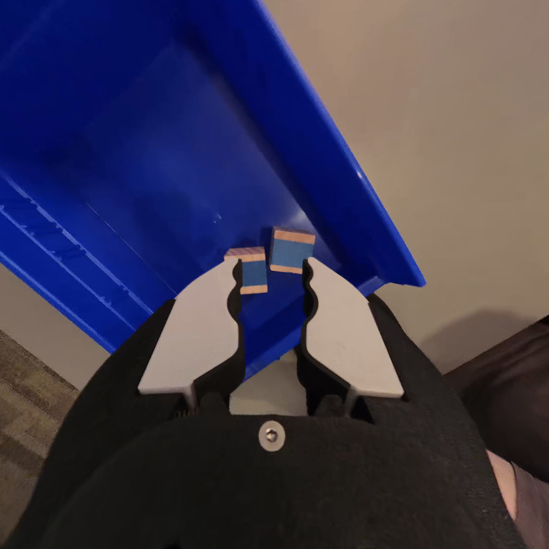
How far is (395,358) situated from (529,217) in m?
0.332

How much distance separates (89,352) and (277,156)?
0.314m

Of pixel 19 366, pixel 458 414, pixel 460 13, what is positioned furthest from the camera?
pixel 19 366

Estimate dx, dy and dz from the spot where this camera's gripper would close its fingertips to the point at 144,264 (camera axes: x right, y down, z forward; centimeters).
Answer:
(-13.9, -0.3, 10.3)

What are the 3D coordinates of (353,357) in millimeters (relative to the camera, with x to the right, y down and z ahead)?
(25, 26, 71)

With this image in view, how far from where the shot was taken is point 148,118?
0.698 ft

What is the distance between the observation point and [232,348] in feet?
0.240

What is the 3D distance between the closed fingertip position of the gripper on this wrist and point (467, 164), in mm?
251

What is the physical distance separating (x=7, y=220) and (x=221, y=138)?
17.4 centimetres

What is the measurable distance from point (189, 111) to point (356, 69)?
0.159m

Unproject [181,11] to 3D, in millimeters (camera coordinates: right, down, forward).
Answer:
(-72, -206, 180)

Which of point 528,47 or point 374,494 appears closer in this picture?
point 374,494

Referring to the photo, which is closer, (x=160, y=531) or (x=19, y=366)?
(x=160, y=531)

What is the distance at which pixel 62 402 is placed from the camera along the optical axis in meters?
1.151

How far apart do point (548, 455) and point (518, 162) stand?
335 millimetres

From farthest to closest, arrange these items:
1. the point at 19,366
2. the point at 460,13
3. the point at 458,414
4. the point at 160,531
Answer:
the point at 19,366 > the point at 460,13 > the point at 458,414 > the point at 160,531

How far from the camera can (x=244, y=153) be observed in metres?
0.226

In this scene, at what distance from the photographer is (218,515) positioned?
0.128 feet

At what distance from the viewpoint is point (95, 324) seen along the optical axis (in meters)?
0.166

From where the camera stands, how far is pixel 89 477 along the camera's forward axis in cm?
4.6

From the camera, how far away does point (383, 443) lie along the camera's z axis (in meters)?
0.049

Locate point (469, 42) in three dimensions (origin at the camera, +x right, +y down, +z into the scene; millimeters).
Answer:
(180, -213, 212)

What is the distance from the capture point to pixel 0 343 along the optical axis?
3.415 ft

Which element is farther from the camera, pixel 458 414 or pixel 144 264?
pixel 144 264

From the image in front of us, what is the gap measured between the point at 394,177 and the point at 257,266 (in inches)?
6.83

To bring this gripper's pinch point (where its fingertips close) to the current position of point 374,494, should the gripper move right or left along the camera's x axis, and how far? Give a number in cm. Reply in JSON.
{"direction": "right", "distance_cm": 1.9}

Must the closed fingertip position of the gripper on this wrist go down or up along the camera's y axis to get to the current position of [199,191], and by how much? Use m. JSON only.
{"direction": "up", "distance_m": 0.076}
